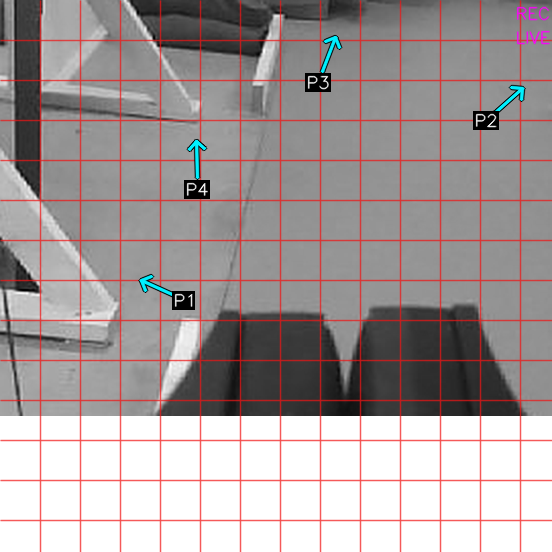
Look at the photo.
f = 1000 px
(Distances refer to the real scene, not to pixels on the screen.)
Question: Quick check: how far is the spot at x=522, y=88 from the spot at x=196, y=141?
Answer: 1.10 m.

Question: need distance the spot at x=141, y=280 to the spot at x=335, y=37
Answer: 1.60 m.

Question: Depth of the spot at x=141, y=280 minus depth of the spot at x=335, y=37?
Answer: -1.39 m.

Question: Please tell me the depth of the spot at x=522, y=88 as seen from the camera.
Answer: 2.95 m.

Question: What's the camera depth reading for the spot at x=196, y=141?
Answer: 2.38 m.

